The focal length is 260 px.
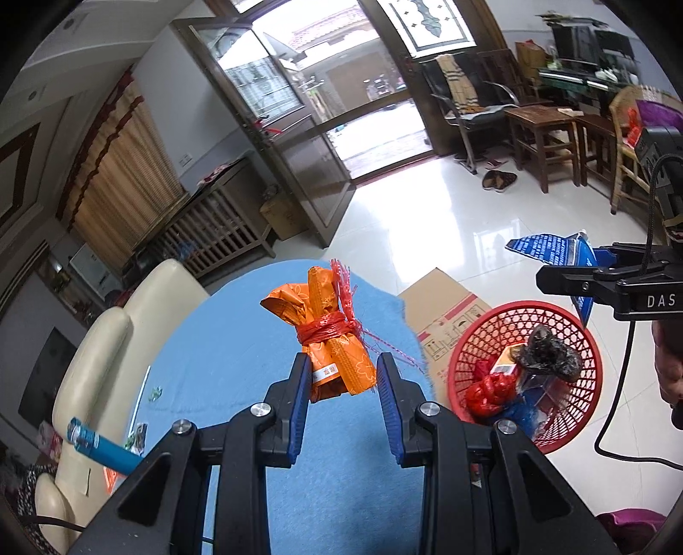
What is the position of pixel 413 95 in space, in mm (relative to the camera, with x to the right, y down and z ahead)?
(652, -1774, 1799)

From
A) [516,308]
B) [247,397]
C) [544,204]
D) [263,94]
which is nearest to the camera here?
[516,308]

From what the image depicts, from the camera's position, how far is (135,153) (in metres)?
1.981

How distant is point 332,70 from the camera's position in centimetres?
184.7

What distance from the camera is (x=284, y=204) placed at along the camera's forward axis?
2116 mm

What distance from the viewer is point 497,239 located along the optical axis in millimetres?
1180

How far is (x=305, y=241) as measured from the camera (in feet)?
7.056

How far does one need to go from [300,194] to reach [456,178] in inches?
47.49

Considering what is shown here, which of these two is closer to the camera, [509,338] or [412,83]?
[509,338]

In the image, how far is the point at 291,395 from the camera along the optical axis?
0.281ft

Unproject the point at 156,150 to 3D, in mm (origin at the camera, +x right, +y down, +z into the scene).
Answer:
(-2008, -1563, 2014)

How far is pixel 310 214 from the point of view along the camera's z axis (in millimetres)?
1753

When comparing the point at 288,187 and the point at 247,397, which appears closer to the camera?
the point at 247,397

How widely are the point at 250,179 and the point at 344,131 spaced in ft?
3.793

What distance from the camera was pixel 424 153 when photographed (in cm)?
224.9

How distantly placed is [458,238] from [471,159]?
2.615 feet

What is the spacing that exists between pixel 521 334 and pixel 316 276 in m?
0.405

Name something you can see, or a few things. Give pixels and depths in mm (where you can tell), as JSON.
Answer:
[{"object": "red basket", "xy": [470, 342], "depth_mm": 364}, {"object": "cream sofa", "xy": [111, 342]}, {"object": "blue bottle", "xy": [103, 444]}, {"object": "blue tablecloth", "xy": [239, 342], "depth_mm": 548}, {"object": "carton", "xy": [551, 252]}, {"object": "flattened cardboard box", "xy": [444, 299], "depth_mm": 583}]
